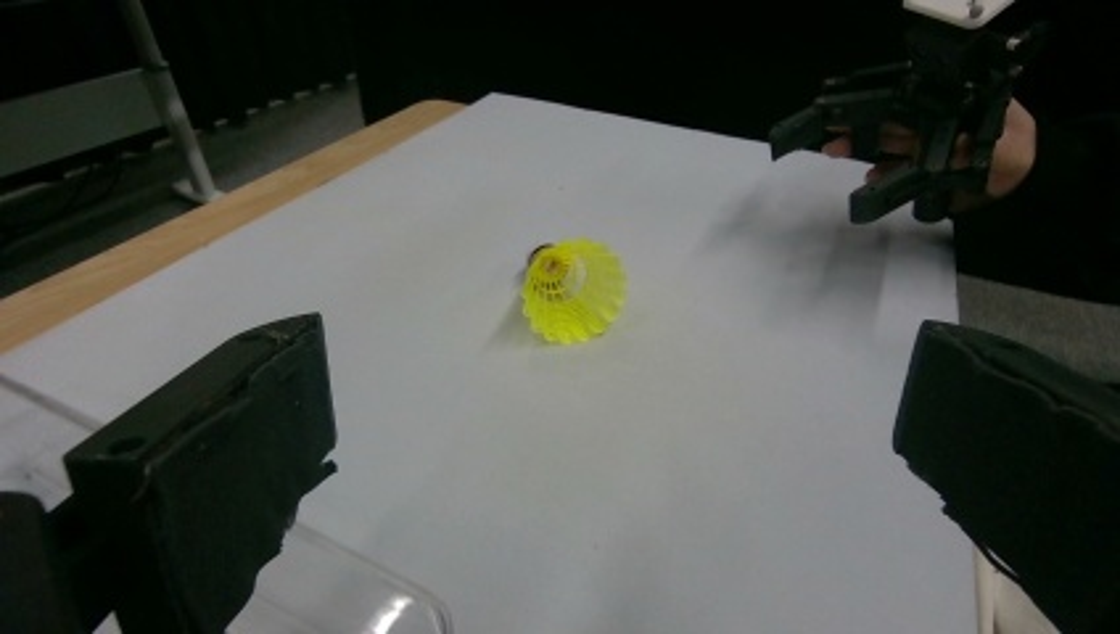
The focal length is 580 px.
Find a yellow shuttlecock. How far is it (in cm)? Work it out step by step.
Position in the image: (574, 291)
Endpoints: (573, 241), (573, 342)
Size in pixels = 342 - 241 = 101 px
True size: about 6.1 cm
Distance = focal length * true size / size in pixels = 580 * 6.1 / 101 = 35.0 cm
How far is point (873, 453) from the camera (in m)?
0.292
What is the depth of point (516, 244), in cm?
43.3
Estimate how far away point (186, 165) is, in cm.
170.2
